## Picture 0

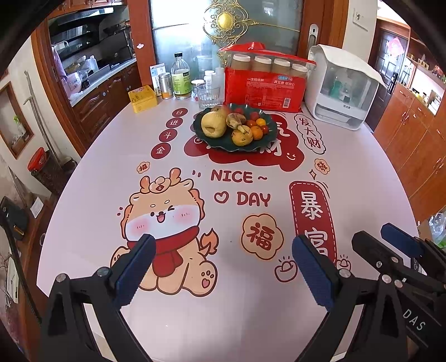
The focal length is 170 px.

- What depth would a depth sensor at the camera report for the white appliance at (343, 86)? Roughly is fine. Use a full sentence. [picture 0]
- Along the camera's viewing axis, the white appliance at (343, 86) is 410 millimetres out.
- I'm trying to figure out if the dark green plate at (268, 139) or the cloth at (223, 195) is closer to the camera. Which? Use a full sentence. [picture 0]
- Looking at the dark green plate at (268, 139) and the cloth at (223, 195), what sits nearer the lens is the cloth.
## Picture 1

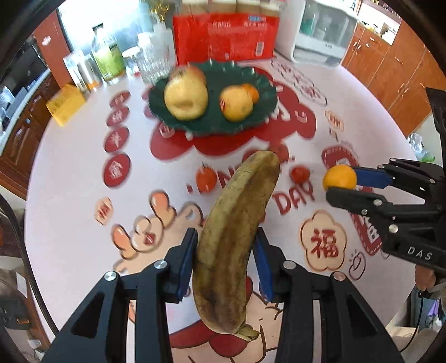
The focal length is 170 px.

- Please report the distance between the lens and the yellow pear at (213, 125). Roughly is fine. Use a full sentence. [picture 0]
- Along the camera's viewing axis, the yellow pear at (213, 125) is 398 millimetres out.
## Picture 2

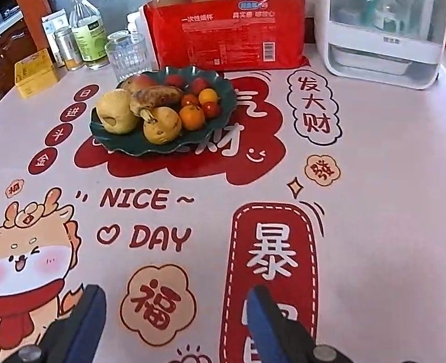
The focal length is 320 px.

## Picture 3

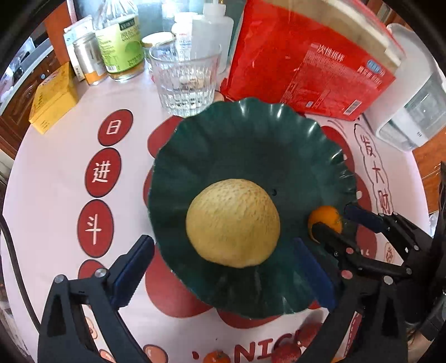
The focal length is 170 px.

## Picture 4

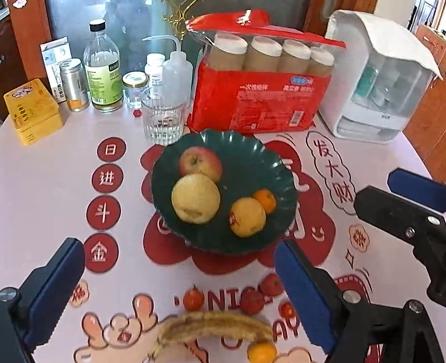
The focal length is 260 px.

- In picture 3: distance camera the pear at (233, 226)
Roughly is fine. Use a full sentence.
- The z-distance from the camera to the pear at (233, 226) is 92 millimetres.
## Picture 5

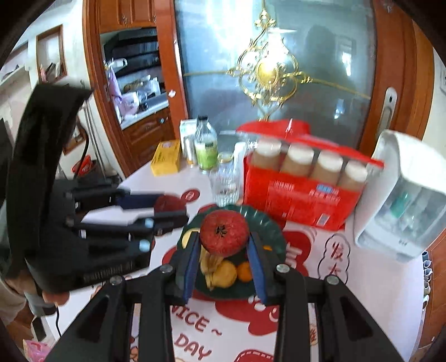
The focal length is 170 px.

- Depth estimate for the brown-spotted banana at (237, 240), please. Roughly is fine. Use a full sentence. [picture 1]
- From the look of it, the brown-spotted banana at (237, 240) is 99 millimetres from the camera.
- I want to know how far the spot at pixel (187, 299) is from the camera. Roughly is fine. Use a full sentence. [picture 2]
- The spot at pixel (187, 299) lies at roughly 301 millimetres from the camera.
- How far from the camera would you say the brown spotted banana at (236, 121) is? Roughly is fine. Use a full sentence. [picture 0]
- In camera coordinates, the brown spotted banana at (236, 121) has a depth of 365 millimetres.
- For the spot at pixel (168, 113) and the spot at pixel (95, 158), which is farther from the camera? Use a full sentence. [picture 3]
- Comparing how far the spot at pixel (168, 113) and the spot at pixel (95, 158) are from the camera, the farther is the spot at pixel (168, 113).
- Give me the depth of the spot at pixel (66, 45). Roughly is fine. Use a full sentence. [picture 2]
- The distance between the camera and the spot at pixel (66, 45) comes out to 640 millimetres.
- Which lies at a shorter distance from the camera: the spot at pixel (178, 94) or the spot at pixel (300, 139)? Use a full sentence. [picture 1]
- From the camera's viewpoint, the closer of the spot at pixel (178, 94) and the spot at pixel (300, 139) is the spot at pixel (178, 94).
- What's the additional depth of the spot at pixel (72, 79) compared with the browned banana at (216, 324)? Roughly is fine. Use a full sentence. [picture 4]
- Relative to the browned banana at (216, 324), the spot at pixel (72, 79) is further back by 156 millimetres.
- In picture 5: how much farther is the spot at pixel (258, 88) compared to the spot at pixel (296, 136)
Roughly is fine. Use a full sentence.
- Subtracting the depth of the spot at pixel (296, 136) from that of the spot at pixel (258, 88) gives 119 millimetres.
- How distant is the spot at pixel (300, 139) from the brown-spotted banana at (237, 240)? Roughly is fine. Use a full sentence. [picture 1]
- The vector from the brown-spotted banana at (237, 240) to the spot at pixel (300, 139) has a length of 237 millimetres.
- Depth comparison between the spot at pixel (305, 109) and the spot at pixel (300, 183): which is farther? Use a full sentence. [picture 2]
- Looking at the spot at pixel (305, 109) and the spot at pixel (300, 183), the one further back is the spot at pixel (305, 109).
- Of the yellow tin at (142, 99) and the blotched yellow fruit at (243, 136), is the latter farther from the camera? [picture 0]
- No.
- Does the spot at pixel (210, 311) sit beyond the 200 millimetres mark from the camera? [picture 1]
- No.
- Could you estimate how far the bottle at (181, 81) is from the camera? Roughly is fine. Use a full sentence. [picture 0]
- The depth of the bottle at (181, 81) is 541 millimetres.
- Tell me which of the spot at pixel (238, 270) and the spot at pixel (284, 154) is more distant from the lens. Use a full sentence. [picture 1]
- Of the spot at pixel (238, 270) and the spot at pixel (284, 154), the one sitting further away is the spot at pixel (284, 154).
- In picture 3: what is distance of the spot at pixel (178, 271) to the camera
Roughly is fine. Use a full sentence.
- Along the camera's viewing axis, the spot at pixel (178, 271) is 123 millimetres out.
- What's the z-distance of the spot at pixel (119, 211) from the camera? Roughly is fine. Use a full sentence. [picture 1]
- The distance from the camera to the spot at pixel (119, 211) is 206 millimetres.
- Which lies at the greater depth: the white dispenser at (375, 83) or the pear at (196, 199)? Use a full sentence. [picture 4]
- Between the white dispenser at (375, 83) and the pear at (196, 199), the one lying at greater depth is the white dispenser.
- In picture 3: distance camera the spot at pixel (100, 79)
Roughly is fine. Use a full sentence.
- The distance between the lens and the spot at pixel (100, 79) is 210 millimetres.
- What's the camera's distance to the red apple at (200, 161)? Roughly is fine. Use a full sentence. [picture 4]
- The red apple at (200, 161) sits 378 millimetres from the camera.
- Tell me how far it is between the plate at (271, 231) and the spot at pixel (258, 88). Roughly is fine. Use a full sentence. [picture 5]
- The Euclidean distance from the plate at (271, 231) to the spot at pixel (258, 88) measures 390 millimetres.
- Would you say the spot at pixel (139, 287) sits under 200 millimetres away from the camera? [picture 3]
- Yes.
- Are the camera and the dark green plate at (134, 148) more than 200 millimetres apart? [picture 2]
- Yes.
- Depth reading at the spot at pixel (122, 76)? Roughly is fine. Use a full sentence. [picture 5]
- From where the picture was taken, the spot at pixel (122, 76) is about 1233 millimetres away.
